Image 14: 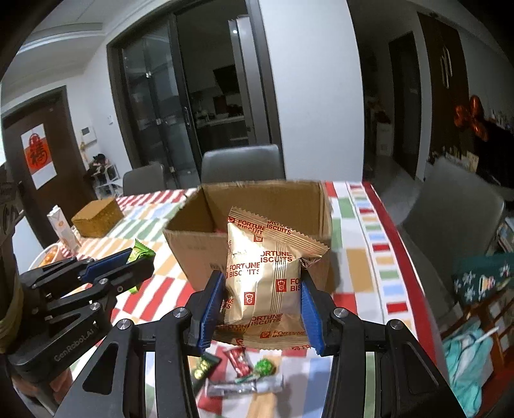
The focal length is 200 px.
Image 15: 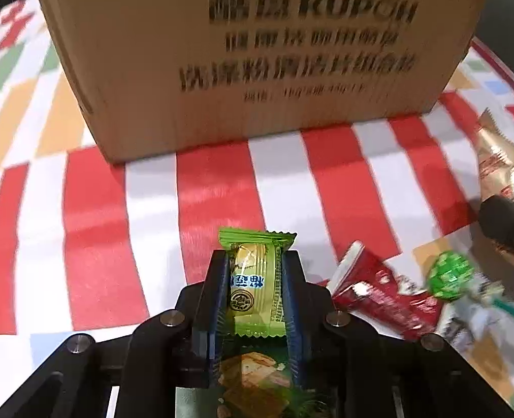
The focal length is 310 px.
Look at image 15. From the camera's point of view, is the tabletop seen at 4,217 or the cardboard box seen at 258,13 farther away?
the tabletop
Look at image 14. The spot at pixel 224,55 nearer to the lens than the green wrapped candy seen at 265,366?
no
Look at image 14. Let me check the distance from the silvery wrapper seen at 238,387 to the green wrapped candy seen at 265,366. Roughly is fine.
around 48 millimetres
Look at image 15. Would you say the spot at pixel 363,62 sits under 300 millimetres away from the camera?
yes
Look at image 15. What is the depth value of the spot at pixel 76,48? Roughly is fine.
around 97 millimetres
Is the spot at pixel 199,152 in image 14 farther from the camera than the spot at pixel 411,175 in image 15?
yes
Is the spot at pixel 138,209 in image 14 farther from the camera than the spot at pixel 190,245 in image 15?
yes
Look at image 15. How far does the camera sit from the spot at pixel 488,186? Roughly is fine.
around 112 millimetres
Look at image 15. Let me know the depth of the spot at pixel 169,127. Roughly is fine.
around 155 millimetres
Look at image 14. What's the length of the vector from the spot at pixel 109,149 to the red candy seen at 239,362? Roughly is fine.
around 2369 millimetres
